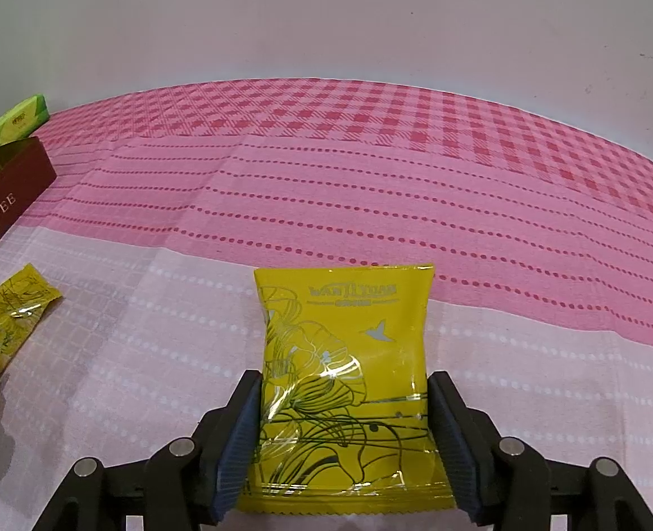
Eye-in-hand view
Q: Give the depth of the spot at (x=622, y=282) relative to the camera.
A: 0.150 m
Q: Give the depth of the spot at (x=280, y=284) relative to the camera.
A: 0.132 m
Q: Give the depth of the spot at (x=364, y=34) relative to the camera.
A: 0.320 m
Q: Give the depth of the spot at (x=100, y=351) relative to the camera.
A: 0.135 m
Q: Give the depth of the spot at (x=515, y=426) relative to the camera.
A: 0.106 m
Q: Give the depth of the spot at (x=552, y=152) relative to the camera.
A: 0.252 m
